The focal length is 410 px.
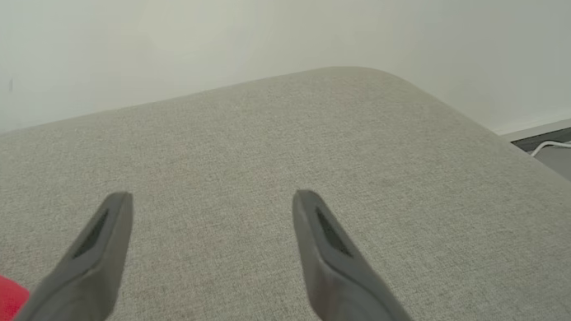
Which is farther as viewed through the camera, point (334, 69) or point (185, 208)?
point (334, 69)

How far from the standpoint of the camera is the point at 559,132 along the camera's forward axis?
0.900m

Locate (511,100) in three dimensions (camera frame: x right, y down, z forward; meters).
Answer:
(0.401, -0.109, 0.783)

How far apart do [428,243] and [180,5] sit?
0.424 metres

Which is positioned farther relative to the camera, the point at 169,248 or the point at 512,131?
the point at 512,131

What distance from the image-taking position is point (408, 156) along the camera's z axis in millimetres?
312

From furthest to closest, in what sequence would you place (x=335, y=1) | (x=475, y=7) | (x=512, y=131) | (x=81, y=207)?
1. (x=512, y=131)
2. (x=475, y=7)
3. (x=335, y=1)
4. (x=81, y=207)

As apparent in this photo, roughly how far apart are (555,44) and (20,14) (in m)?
0.838

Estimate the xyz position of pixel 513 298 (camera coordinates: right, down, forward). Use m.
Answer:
(0.110, 0.067, 0.212)

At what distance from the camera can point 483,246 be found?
0.240m

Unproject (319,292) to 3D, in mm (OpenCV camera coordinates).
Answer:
(7, 29, 90)

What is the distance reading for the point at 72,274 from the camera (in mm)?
73

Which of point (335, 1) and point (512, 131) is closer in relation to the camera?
point (335, 1)

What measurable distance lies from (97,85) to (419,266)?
1.534 feet

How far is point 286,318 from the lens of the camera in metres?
0.197

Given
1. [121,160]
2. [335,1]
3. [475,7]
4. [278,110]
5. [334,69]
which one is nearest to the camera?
[121,160]

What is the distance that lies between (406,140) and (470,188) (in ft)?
0.216

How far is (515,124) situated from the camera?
0.820 m

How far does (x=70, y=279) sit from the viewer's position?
2.85 inches

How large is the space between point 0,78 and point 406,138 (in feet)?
1.607

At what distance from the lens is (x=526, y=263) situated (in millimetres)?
230

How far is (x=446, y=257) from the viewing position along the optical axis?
0.232m

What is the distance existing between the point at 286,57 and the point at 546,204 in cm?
40.1
